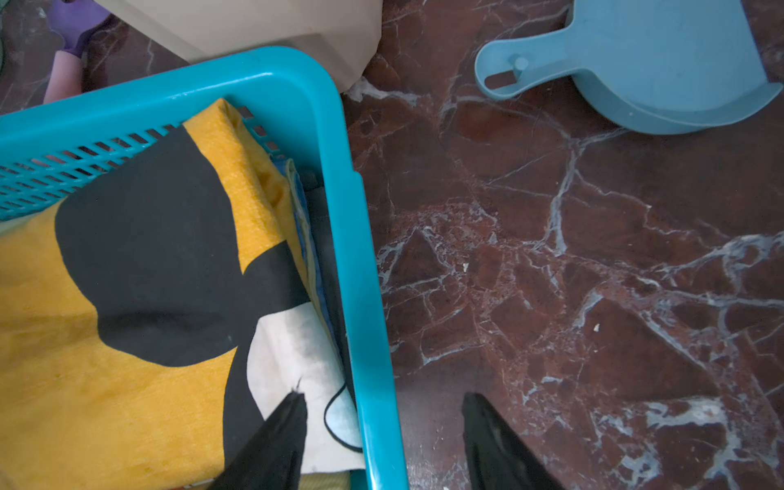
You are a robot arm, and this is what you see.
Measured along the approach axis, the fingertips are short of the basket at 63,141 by 10.0cm.
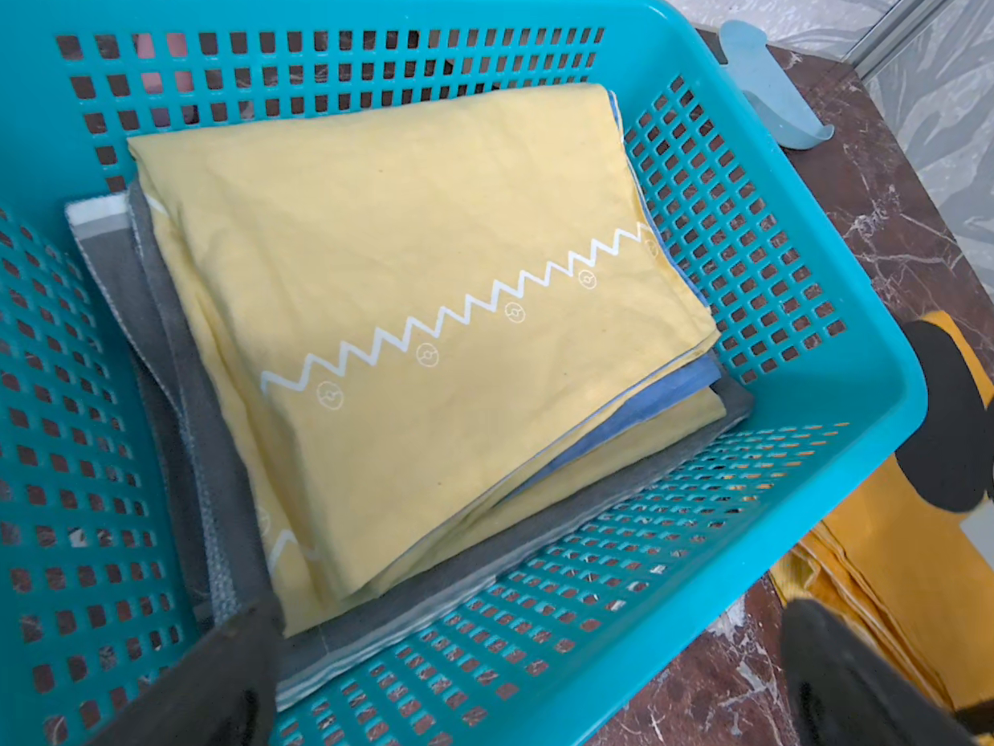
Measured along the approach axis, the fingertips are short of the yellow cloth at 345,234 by 16.2cm.
